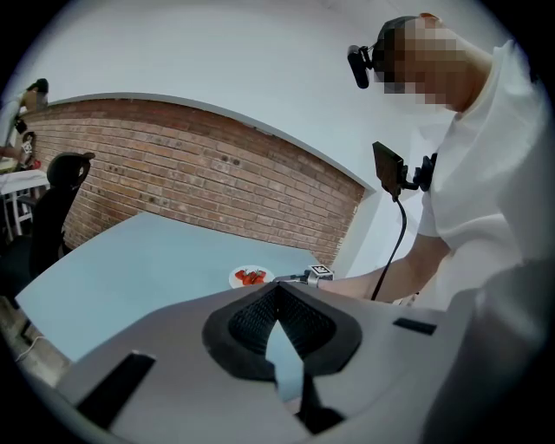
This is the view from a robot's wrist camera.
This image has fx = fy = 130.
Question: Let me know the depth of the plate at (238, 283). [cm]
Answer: ~43.7 centimetres

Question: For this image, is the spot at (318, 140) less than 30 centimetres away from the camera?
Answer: No

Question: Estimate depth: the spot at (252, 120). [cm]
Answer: ~56.1 centimetres

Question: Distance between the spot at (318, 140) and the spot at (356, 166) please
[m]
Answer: ~0.343 metres

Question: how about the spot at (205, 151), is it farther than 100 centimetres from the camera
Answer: No

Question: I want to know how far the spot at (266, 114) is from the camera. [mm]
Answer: ~541 millimetres

